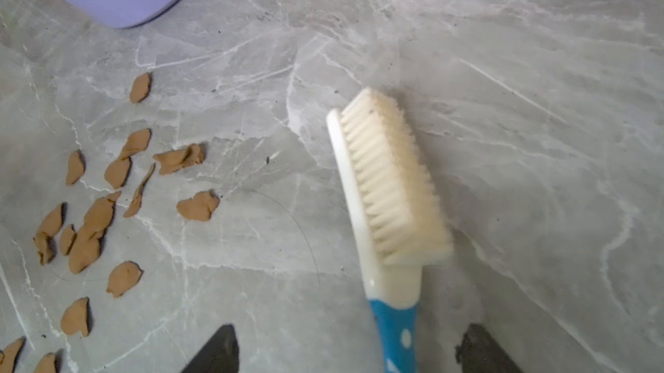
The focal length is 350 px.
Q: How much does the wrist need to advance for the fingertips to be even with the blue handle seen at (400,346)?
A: 25 mm
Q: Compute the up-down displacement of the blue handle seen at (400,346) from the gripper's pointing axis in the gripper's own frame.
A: down 35 mm
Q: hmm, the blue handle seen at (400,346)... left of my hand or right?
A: right
